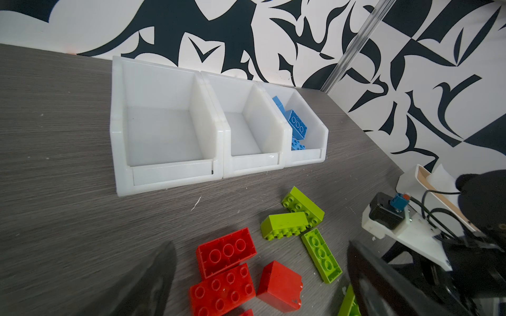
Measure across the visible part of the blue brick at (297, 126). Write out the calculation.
True size ≈ 6.9 cm
Endpoints: (290, 110), (303, 139)
Apparent size = √((303 − 290)² + (139 − 110)²) = 32 px
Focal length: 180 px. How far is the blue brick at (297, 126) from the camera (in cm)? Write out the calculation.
Depth = focal length × true size / apparent size = 180 × 6.9 / 32 = 38.8 cm
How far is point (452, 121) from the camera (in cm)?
54.8
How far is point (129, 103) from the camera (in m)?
0.29
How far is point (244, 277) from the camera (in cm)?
19.6
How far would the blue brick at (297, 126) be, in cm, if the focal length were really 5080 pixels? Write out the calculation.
Depth = focal length × true size / apparent size = 5080 × 6.9 / 32 = 1095.4 cm
